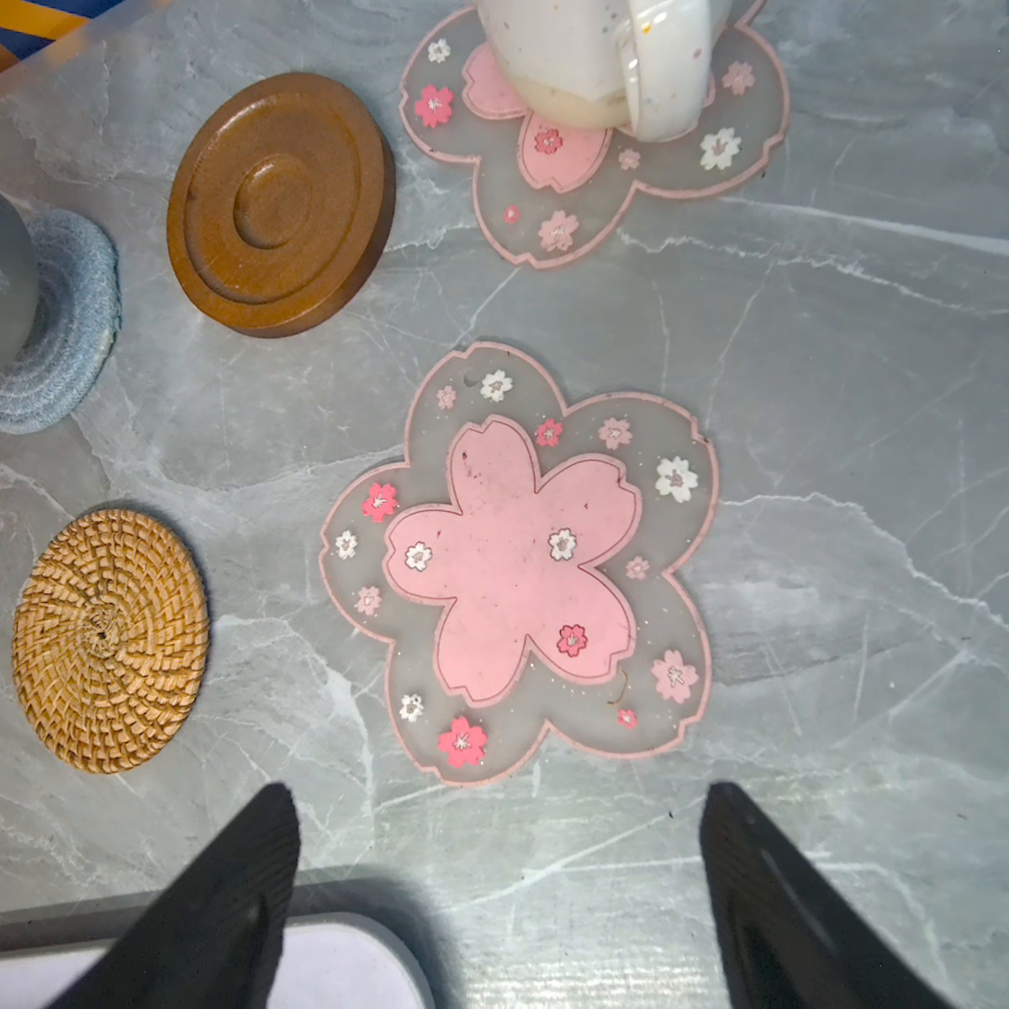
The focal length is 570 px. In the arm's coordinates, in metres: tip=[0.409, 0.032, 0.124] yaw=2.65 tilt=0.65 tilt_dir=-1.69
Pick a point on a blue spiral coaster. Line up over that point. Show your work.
Blue spiral coaster: at (58, 348)
Where the gripper would land: (586, 689)
Error right in the picture ≈ -0.252 m
Error up in the picture ≈ 0.138 m
Picture right, in the arm's axes = (cos(yaw), sin(yaw)) = (cos(2.65), sin(2.65)) = (-0.882, 0.472)
Picture up, in the arm's axes = (-sin(yaw), cos(yaw)) = (-0.472, -0.882)
Move = error right × picture right + error up × picture up = -0.252 × (-0.882, 0.472) + 0.138 × (-0.472, -0.882) = (0.157, -0.241) m
New position = tip + move = (0.409, 0.032) + (0.157, -0.241) = (0.566, -0.209) m
Length of the move = √(0.157² + (-0.241)²) = 0.288 m
Lined up before moving (within 0.02 m)? 0.288 ≥ 0.02, so no
